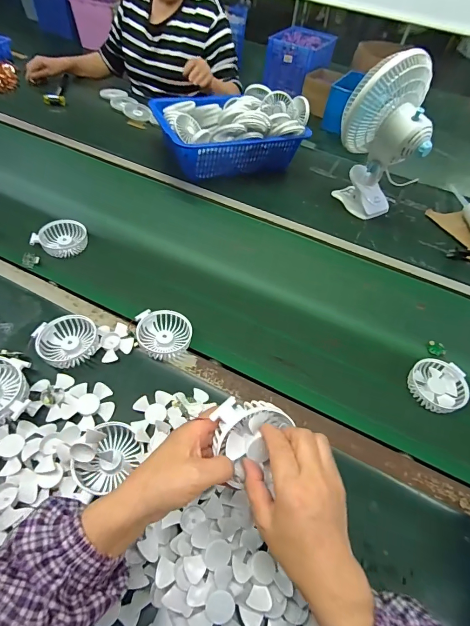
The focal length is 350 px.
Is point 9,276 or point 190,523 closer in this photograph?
point 190,523

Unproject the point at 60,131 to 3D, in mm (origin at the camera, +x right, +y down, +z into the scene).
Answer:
(-608, -632, 1214)

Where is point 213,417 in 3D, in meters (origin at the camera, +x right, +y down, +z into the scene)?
(-0.020, 0.101, 0.336)

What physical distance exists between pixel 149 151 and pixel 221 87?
1.014 ft

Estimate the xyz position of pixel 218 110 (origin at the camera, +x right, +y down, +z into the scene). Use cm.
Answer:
(-4.5, -56.6, 97.4)

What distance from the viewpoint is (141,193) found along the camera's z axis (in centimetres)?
102.6

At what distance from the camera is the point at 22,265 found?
2.282 feet

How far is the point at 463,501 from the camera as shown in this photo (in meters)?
0.49

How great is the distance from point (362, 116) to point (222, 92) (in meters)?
0.58

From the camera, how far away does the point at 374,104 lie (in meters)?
0.74

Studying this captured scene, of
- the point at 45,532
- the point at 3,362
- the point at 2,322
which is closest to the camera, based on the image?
the point at 45,532

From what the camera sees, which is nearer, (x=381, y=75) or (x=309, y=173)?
(x=381, y=75)

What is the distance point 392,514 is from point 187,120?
935mm

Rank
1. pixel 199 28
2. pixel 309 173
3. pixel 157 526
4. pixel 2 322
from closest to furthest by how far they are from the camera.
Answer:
pixel 157 526 < pixel 2 322 < pixel 309 173 < pixel 199 28

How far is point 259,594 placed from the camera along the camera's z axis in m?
0.37

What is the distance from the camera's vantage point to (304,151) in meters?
1.15

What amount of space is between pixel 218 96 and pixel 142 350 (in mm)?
919

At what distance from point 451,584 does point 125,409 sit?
0.49m

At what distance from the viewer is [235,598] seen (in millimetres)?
376

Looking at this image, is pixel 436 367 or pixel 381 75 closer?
pixel 436 367

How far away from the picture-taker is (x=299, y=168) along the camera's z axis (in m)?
1.09

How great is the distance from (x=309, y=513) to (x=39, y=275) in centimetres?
64.9

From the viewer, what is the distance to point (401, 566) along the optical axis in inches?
17.19
